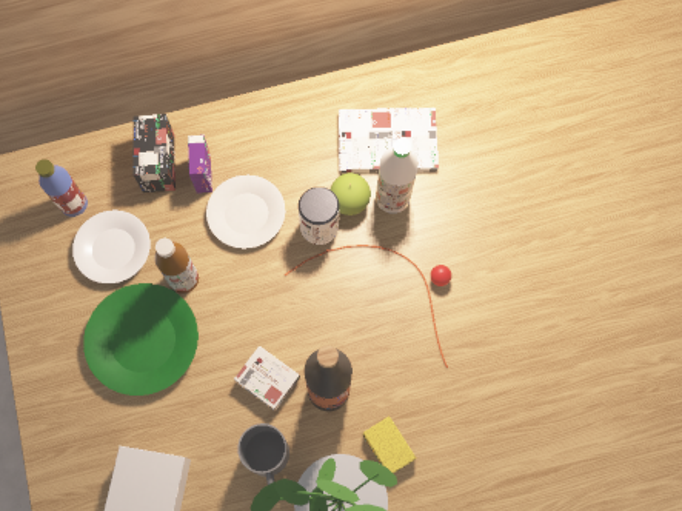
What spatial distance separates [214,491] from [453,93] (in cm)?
90.3

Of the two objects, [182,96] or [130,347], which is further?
[182,96]

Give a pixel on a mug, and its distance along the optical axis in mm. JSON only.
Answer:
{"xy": [264, 450], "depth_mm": 1338}

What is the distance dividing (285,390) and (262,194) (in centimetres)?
38.9

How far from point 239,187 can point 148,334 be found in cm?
33.4

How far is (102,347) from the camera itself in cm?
139.1

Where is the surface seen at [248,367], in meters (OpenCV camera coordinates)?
(-0.165, 0.199, 1.363)

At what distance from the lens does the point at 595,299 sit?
4.733 feet

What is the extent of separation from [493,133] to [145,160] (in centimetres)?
68.0

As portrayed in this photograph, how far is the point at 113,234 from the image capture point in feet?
4.82

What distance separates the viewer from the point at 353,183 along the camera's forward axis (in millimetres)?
1436

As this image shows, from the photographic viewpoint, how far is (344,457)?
3.974ft

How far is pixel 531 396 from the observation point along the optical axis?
138.1 centimetres

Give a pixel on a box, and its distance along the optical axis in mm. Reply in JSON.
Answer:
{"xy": [267, 377], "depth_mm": 1357}

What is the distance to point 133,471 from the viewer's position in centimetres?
127.1

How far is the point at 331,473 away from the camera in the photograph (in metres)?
1.05

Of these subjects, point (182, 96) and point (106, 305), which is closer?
point (106, 305)

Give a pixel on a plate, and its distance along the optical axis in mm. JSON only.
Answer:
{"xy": [111, 247], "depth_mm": 1462}

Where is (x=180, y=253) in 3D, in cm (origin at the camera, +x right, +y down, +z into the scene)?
(-27.5, -0.4, 131.4)
